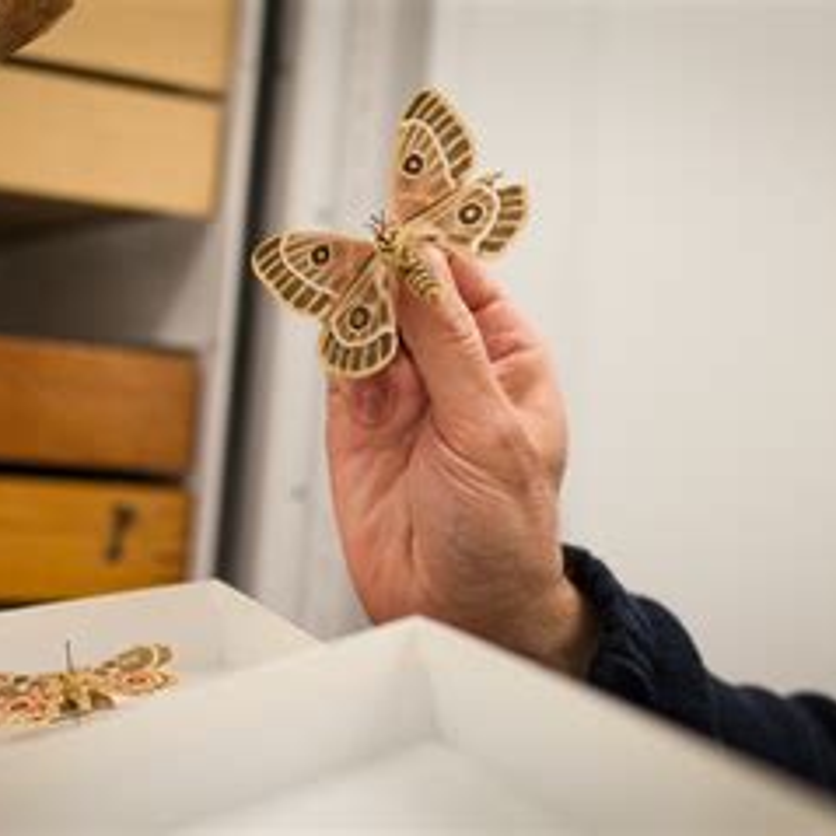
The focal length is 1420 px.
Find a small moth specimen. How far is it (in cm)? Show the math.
Position in the image: (397, 243)
Edges: (320, 355), (473, 148)
Apparent size = sqrt((473 - 320)**2 + (355 - 148)**2) = 257 px
Actual size ~ 7.8 cm
Distance = focal length * actual size / apparent size = 1420 * 7.8 / 257 = 43.1 cm
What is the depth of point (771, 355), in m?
0.958
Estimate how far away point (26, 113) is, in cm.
77.5
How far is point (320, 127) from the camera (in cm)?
82.4
